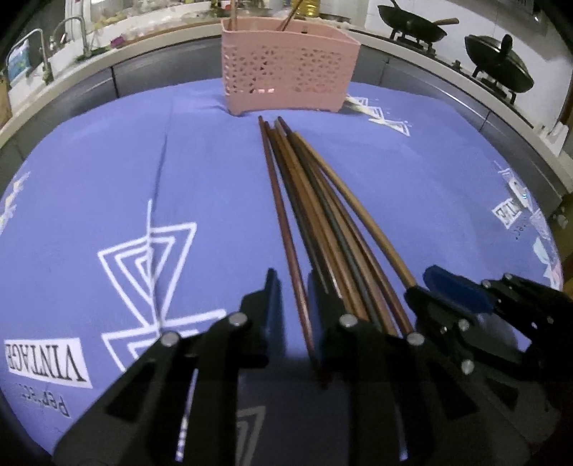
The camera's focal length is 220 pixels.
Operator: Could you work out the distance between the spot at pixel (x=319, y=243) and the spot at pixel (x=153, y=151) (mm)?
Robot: Somewhere around 184 mm.
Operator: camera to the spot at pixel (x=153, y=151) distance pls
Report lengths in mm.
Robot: 183 mm, roughly.
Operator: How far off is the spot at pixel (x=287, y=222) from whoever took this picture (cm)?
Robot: The depth is 15 cm.
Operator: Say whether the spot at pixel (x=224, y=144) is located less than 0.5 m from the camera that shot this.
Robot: yes
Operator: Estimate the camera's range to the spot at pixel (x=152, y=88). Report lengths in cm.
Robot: I'd say 47 cm.
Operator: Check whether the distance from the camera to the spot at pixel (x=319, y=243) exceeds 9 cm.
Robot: yes
